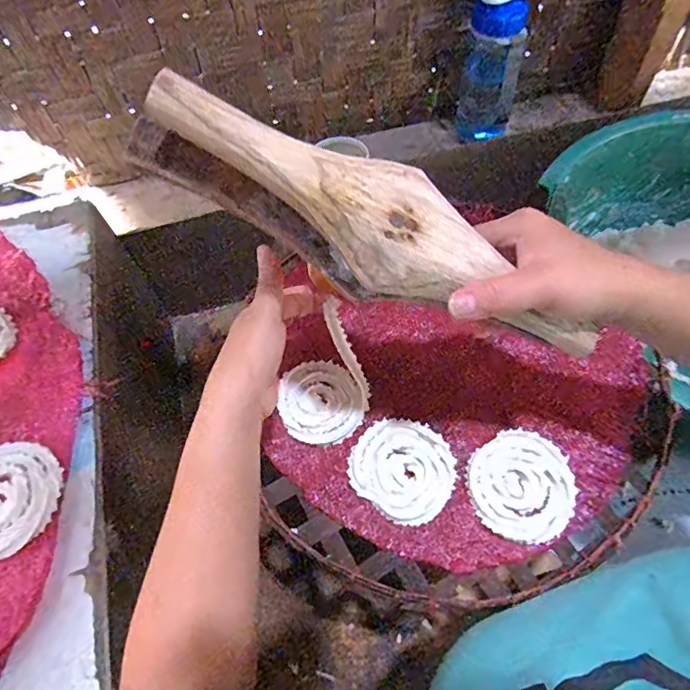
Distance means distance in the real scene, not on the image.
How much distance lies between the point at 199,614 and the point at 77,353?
26.4 centimetres

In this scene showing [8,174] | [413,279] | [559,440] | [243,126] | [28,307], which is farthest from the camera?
[8,174]

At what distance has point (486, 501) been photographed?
0.388 metres

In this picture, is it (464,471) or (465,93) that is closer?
(464,471)

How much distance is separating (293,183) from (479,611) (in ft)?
1.018

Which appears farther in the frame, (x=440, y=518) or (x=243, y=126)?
(x=440, y=518)

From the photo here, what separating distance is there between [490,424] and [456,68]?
0.516m

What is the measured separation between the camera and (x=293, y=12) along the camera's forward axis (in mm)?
604

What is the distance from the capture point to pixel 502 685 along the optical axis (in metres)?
0.273

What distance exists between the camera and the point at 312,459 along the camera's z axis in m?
0.419

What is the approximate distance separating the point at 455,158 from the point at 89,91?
1.692 feet

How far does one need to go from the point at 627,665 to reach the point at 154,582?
0.846 ft

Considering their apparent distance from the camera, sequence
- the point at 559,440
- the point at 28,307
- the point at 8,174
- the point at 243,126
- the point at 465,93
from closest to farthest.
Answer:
the point at 243,126 → the point at 559,440 → the point at 28,307 → the point at 465,93 → the point at 8,174

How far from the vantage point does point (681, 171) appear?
2.185 ft

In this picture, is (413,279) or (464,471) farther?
(464,471)

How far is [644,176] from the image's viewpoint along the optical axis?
0.677m

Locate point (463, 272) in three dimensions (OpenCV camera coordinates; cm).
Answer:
(6.7, -4.0, 28.1)

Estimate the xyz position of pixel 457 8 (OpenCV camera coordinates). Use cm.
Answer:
(14.2, -42.4, 63.5)

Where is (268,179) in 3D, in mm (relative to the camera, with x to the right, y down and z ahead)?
(-39, -85, 257)

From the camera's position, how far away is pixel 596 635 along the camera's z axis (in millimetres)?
288

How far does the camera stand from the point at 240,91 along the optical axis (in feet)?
2.196

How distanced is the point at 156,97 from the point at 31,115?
54.8cm

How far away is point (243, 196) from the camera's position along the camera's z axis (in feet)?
0.940
